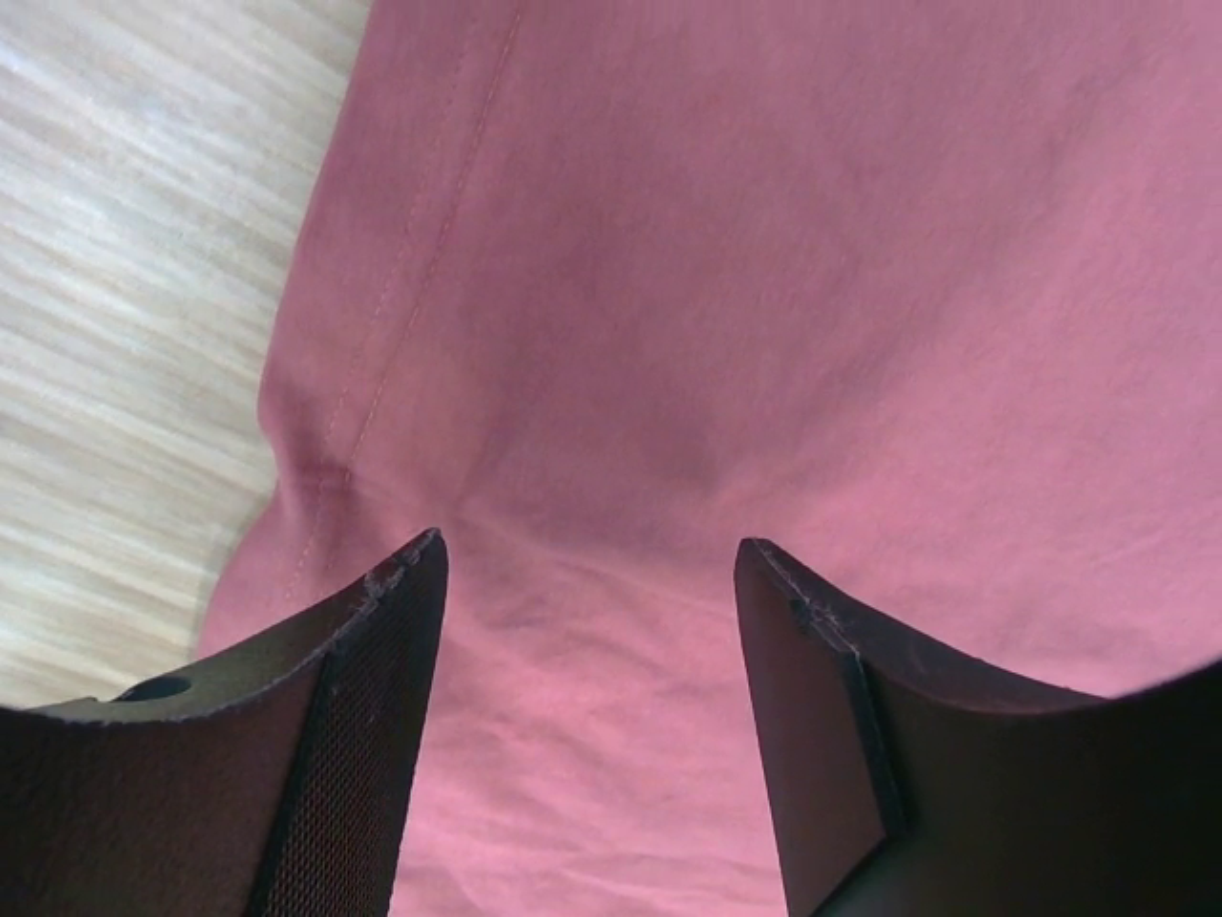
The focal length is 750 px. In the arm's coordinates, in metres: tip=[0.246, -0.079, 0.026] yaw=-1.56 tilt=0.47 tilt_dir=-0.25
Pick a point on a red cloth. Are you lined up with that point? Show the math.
Red cloth: pixel (846, 281)
Spot straight below the gripper: (586, 514)
Error right in the picture ≈ 0.053 m
Error up in the picture ≈ 0.049 m
Picture right, in the arm's axes = (cos(yaw), sin(yaw)) = (cos(-1.56), sin(-1.56)) = (0.011, -1.000)
Picture up, in the arm's axes = (-sin(yaw), cos(yaw)) = (1.000, 0.011)
Move = error right × picture right + error up × picture up = 0.053 × (0.011, -1.000) + 0.049 × (1.000, 0.011) = (0.050, -0.052) m
Target = tip + move = (0.246, -0.079) + (0.050, -0.052) = (0.296, -0.131) m
Length of the move = √(0.050² + (-0.052)²) = 0.072 m
Lined up (within 0.02 m)? 0.072 ≥ 0.02, so no
